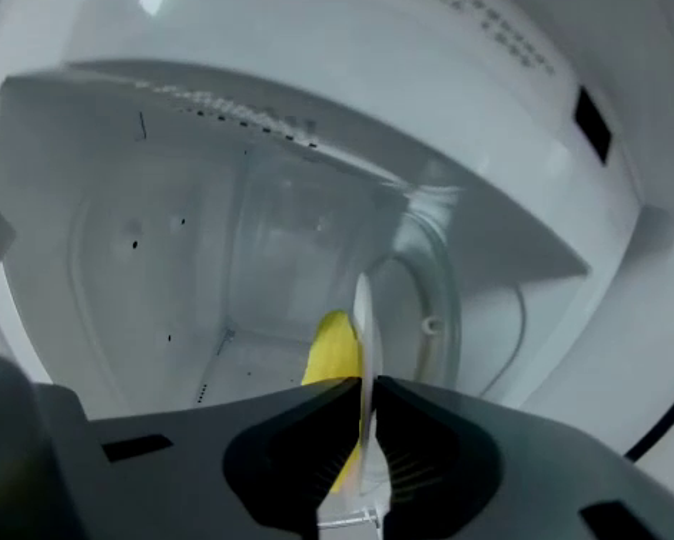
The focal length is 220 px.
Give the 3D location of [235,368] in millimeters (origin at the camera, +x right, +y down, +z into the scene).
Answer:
(-160, 151, 311)

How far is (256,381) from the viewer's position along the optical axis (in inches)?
12.14

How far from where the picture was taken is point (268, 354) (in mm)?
354

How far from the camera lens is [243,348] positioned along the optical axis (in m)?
0.348

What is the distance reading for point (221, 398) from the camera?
10.18 inches

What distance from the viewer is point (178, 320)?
0.239 metres

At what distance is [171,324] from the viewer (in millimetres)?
226

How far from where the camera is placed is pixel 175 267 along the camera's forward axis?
222 millimetres

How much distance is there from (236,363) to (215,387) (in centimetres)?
5.6

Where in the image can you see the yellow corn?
[332,354]

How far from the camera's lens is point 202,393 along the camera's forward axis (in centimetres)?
25.2

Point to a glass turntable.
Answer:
(435, 297)

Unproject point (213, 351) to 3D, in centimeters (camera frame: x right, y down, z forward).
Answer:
(-19.5, 12.5, 31.3)
